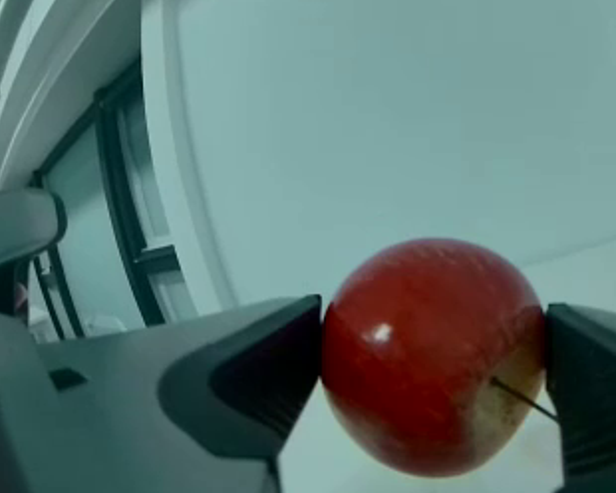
- Tell me the distance between point (326, 181) and point (591, 160).
(A) 107 centimetres
(B) 49 centimetres
- B
- how far away is point (297, 76) from the camera in this shot
(A) 106 centimetres
(B) 29 centimetres
(C) 56 centimetres
- C
- Which has the larger distance to the camera, point (245, 261) or point (326, 181)?
(A) point (326, 181)
(B) point (245, 261)
- B
- What distance separates point (591, 160) from the camera?
(A) 33 centimetres
(B) 20 centimetres
- A
- Range to point (402, 171)?
(A) 131 centimetres
(B) 211 centimetres
(C) 51 centimetres
(D) 82 centimetres
- C
- What distance separates point (551, 221) from the camera?
(A) 10 centimetres
(B) 20 centimetres
(C) 40 centimetres
- C
